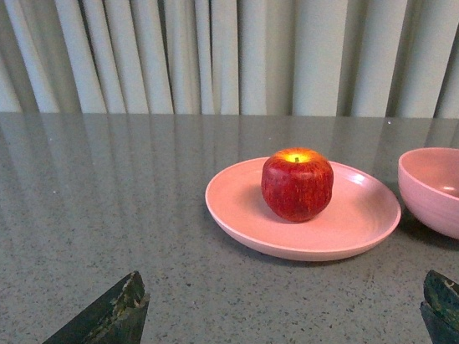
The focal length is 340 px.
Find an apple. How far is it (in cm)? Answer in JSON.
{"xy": [297, 175], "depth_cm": 30.2}
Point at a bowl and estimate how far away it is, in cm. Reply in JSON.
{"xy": [430, 167], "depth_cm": 37.6}
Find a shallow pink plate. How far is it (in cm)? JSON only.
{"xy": [360, 217], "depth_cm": 34.7}
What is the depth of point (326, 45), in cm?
64.9
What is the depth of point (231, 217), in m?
0.341
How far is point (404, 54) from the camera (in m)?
0.682
